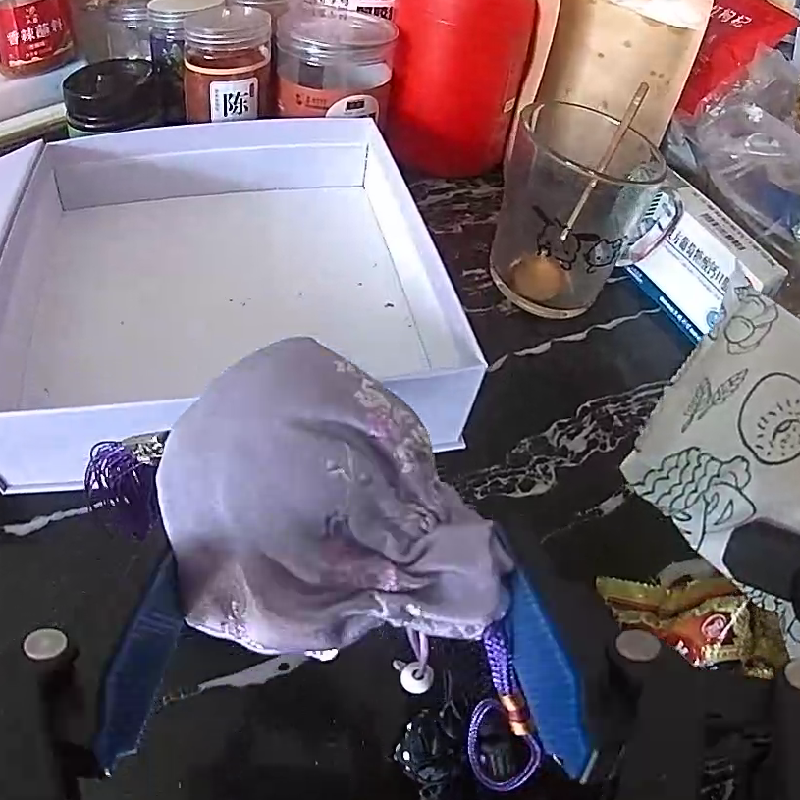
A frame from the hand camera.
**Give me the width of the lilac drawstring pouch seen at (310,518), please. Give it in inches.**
2.0

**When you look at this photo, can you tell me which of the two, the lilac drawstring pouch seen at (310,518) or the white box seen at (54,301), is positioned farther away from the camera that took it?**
white box

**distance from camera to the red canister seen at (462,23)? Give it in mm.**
355

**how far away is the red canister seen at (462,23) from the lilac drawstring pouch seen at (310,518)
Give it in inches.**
14.7

